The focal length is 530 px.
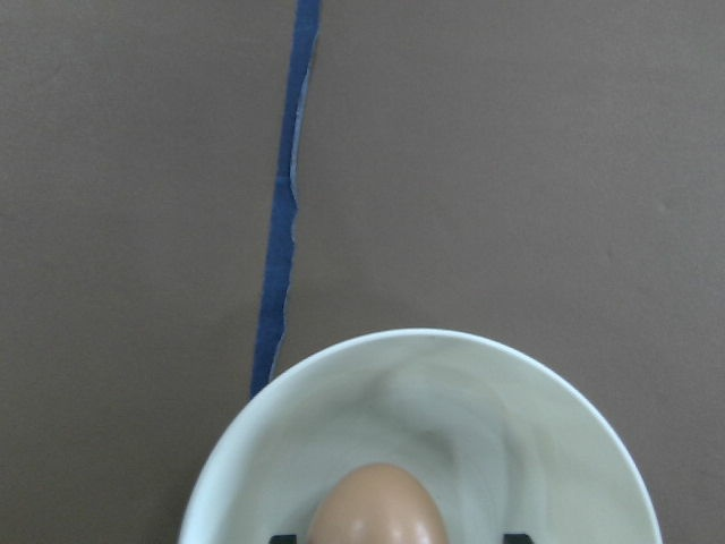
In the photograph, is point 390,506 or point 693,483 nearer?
point 390,506

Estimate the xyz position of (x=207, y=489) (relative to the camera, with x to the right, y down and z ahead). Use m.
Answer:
(-0.040, 0.055, 0.134)

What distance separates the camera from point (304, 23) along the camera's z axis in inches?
8.24

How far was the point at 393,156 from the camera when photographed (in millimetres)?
200

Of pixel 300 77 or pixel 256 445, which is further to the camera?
pixel 300 77

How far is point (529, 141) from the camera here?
20.3 centimetres

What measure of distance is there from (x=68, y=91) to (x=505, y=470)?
0.211 m

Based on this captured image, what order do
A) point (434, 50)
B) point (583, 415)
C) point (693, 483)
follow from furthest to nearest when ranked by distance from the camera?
point (434, 50) > point (693, 483) > point (583, 415)

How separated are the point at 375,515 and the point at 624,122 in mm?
170

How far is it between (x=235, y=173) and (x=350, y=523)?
0.127 m

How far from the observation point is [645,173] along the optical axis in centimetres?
20.1

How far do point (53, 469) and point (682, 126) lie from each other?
262 mm

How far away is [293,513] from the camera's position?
172 mm

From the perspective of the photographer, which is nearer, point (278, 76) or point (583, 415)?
point (583, 415)

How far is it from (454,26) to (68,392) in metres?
0.199

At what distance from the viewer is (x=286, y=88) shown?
204 millimetres

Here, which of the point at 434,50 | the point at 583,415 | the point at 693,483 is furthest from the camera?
the point at 434,50

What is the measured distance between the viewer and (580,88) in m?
0.207

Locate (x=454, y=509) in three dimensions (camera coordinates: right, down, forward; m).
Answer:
(0.031, 0.078, 0.175)

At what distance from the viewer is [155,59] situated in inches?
8.06

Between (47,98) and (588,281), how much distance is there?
8.48 inches

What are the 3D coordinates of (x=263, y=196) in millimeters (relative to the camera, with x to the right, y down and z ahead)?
(-37, -29, 196)

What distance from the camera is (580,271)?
19.4 cm
